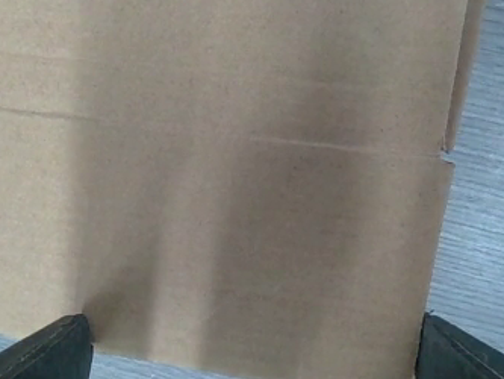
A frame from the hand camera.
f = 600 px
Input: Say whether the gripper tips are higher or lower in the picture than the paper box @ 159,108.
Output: lower
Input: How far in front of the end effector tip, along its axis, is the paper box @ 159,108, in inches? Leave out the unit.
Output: 1.1
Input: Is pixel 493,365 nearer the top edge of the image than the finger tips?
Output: no
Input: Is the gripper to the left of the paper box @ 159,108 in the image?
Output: no
